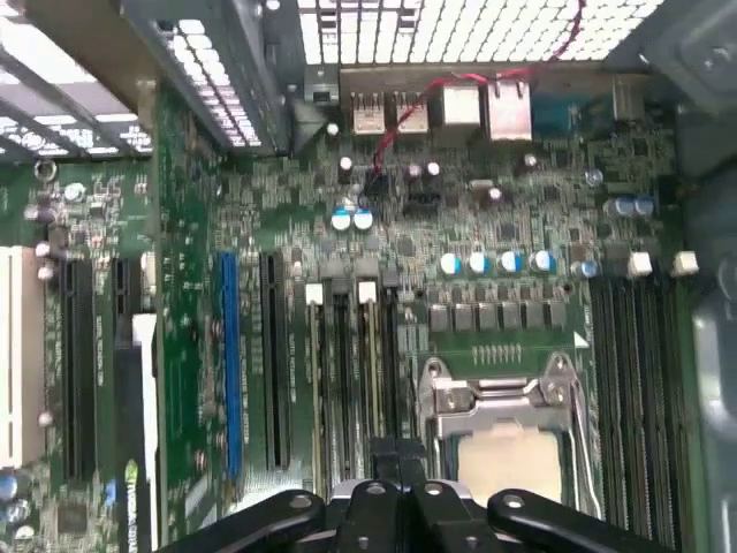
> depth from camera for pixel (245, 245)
~198 millimetres
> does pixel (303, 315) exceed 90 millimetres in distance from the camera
yes
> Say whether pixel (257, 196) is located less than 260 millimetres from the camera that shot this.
yes
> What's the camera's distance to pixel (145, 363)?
~125 millimetres
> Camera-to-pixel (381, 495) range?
~110 millimetres
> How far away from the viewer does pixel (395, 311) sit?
~197 millimetres
